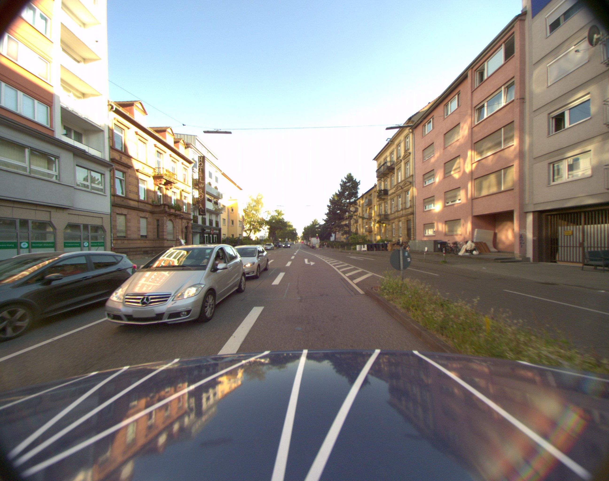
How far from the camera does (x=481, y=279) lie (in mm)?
9395

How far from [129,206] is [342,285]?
21.3 metres

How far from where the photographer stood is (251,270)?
896 cm

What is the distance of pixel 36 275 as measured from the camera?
423 cm

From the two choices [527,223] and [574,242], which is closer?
[574,242]

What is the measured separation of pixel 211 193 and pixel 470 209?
113 feet

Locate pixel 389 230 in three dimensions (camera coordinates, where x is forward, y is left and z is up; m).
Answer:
(34.90, -13.63, 1.93)

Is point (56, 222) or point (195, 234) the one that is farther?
point (195, 234)

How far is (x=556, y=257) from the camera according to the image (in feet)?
41.0

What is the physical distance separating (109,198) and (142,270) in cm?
1824

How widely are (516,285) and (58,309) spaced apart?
535 inches

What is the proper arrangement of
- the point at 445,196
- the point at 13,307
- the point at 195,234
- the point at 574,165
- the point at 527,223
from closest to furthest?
the point at 13,307 < the point at 574,165 < the point at 527,223 < the point at 445,196 < the point at 195,234

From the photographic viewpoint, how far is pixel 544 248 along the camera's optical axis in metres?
12.9

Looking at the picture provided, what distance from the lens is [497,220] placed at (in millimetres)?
17203

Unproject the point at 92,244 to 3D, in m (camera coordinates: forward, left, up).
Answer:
(16.05, 15.99, -0.09)

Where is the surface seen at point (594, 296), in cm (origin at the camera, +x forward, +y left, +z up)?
(664, -897, -165)

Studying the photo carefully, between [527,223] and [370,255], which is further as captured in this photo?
[370,255]

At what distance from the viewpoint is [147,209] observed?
70.9ft

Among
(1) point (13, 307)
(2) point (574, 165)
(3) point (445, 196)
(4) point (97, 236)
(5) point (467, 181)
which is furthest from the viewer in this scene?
(3) point (445, 196)

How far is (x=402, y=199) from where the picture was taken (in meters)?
29.6

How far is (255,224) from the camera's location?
177 feet

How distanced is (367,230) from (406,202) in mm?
15322

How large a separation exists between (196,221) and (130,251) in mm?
12781
